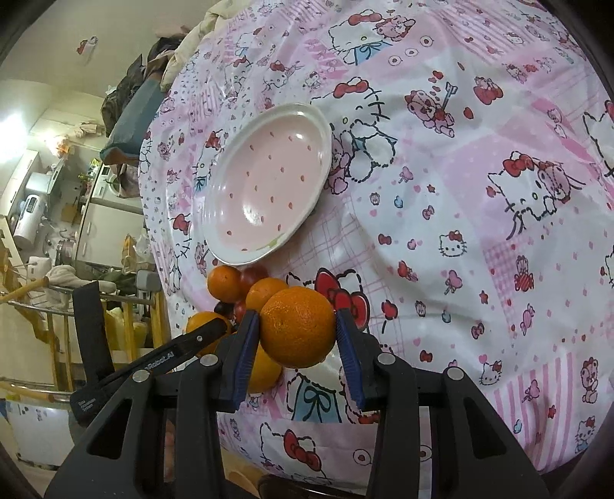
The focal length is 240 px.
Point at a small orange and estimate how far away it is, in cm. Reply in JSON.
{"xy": [225, 278], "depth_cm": 23.8}
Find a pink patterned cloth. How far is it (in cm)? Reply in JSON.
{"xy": [461, 219], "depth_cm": 11.8}
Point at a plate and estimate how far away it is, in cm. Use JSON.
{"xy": [267, 180], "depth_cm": 27.2}
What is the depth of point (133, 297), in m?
1.247
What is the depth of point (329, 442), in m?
0.142
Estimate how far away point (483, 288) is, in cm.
10.1
